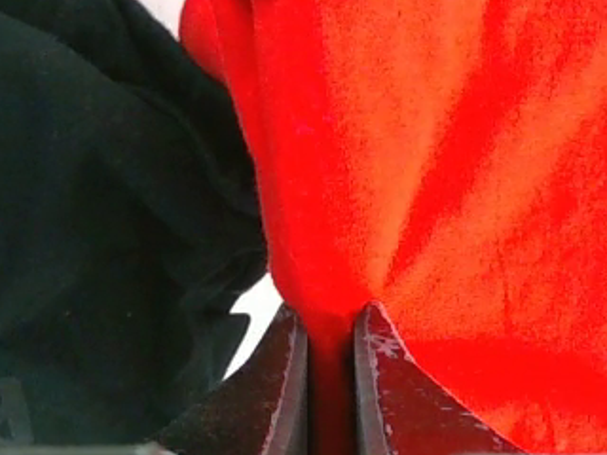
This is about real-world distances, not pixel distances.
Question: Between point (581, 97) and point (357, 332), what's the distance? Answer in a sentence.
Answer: The straight-line distance between point (581, 97) and point (357, 332) is 86 millimeters.

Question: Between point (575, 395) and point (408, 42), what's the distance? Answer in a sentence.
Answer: The straight-line distance between point (575, 395) and point (408, 42) is 98 millimeters.

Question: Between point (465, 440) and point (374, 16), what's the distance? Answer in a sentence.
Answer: The straight-line distance between point (465, 440) and point (374, 16) is 83 millimeters.

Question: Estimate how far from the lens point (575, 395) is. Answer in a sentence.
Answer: From where the picture was taken, point (575, 395) is about 180 millimeters away.

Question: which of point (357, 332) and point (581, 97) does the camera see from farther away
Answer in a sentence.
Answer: Ranking point (357, 332) and point (581, 97) by depth, the farther comes out as point (581, 97).

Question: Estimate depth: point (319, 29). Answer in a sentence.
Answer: The estimated depth of point (319, 29) from the camera is 128 millimeters.

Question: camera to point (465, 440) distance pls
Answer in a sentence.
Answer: The distance between the camera and point (465, 440) comes out to 79 millimeters.

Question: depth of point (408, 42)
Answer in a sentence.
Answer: From the lens, point (408, 42) is about 140 millimeters away.

